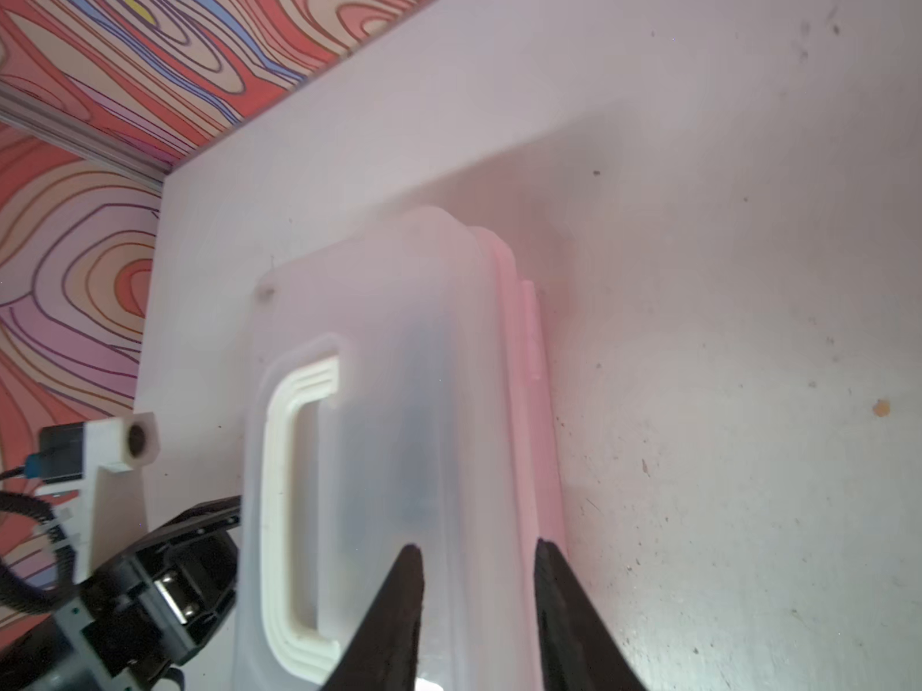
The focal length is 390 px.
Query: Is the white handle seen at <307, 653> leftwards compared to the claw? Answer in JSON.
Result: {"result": true}
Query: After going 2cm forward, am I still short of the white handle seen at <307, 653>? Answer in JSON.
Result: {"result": true}
